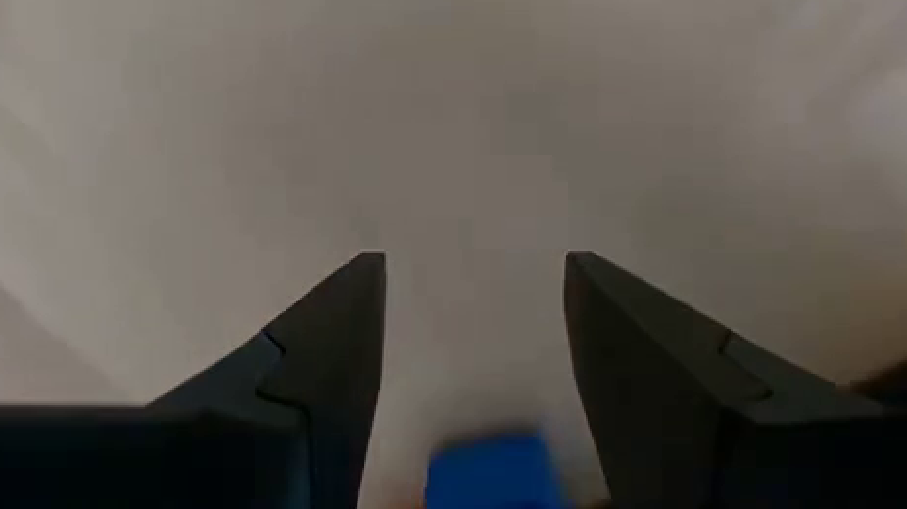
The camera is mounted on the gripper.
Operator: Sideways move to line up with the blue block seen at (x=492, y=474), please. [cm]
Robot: right: 0.9 cm
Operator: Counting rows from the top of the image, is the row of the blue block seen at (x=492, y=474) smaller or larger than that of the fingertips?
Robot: larger
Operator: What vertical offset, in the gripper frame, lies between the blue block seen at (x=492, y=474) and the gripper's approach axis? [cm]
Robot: down: 7.4 cm
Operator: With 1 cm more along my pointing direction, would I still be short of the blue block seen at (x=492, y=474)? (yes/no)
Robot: yes
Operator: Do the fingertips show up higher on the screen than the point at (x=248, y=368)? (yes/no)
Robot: yes
